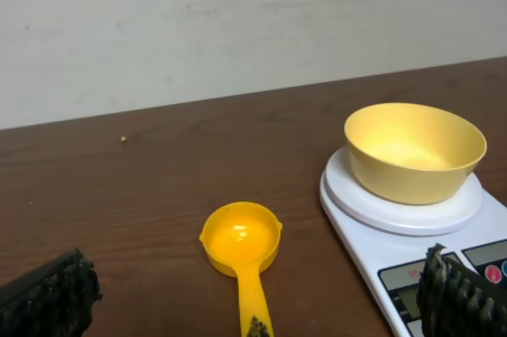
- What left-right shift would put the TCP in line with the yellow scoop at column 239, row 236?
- Left: 0.8 in.
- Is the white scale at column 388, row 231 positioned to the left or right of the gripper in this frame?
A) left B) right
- B) right
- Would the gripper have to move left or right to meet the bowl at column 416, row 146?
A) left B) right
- B) right
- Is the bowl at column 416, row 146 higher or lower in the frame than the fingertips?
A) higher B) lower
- A) higher
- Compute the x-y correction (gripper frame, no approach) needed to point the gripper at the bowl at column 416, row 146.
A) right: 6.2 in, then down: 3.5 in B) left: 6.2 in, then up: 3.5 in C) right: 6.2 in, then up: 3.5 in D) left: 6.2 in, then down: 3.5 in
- A) right: 6.2 in, then down: 3.5 in
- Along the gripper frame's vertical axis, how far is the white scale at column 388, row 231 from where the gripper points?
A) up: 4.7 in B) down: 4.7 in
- B) down: 4.7 in
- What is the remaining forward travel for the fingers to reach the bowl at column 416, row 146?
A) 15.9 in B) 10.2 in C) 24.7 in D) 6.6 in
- B) 10.2 in
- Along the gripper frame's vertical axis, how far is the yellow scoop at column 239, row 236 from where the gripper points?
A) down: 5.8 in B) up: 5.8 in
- A) down: 5.8 in
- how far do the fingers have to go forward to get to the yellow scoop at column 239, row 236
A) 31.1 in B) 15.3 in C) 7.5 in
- C) 7.5 in
